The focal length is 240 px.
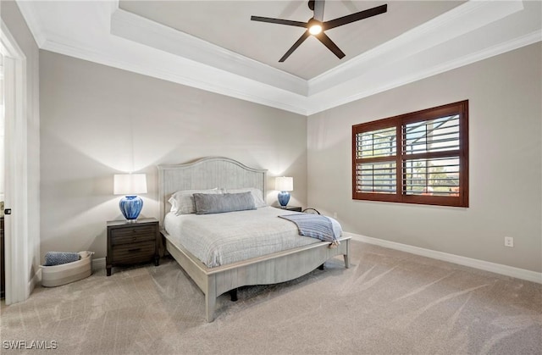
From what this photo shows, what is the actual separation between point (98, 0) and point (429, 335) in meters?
4.14

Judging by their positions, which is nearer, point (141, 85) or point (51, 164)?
point (51, 164)

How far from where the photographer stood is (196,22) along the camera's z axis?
304 centimetres

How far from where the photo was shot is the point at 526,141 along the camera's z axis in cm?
281

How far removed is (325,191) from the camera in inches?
203

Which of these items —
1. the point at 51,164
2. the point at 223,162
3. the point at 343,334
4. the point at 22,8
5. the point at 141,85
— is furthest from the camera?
the point at 223,162

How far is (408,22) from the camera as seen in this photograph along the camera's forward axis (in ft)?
9.89

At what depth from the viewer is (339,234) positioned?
3057mm

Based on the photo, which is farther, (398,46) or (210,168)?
(210,168)

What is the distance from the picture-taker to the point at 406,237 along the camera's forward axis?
3865mm

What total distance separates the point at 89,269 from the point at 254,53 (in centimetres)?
366

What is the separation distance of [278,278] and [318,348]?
81cm

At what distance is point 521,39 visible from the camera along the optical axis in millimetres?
2812

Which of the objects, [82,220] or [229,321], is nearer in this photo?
[229,321]

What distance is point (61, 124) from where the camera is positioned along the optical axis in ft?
9.87

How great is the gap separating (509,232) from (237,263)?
10.7 ft

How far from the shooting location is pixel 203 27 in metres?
3.13

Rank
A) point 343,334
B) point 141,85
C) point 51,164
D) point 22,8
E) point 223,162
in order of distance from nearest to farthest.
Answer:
point 343,334
point 22,8
point 51,164
point 141,85
point 223,162

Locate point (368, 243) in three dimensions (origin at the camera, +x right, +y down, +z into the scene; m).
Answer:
(1.74, 1.18, 4.34)

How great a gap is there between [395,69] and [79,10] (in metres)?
4.01

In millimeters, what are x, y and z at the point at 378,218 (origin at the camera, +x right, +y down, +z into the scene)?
(1868, 709, 4238)

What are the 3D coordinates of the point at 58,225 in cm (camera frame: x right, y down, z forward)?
(-260, 59, 298)

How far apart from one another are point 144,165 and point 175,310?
87.8 inches
